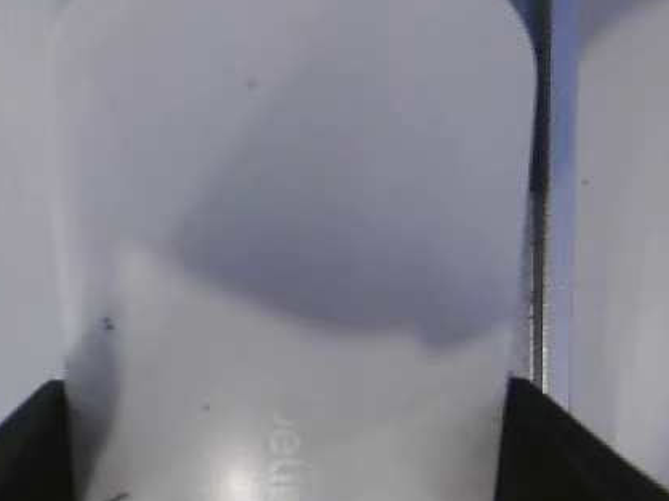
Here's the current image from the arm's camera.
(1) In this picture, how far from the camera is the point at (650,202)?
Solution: roughly 0.170 m
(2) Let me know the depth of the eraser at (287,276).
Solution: roughly 0.104 m
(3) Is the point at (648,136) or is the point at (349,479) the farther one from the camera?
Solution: the point at (648,136)
